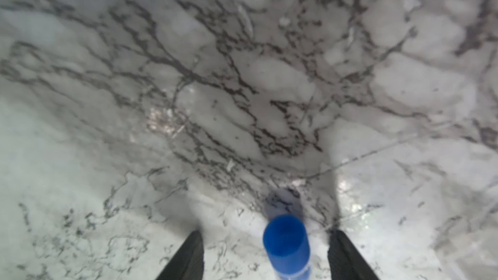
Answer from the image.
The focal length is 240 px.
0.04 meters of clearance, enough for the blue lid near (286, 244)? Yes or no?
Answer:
yes
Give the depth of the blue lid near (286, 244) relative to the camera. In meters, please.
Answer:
0.082
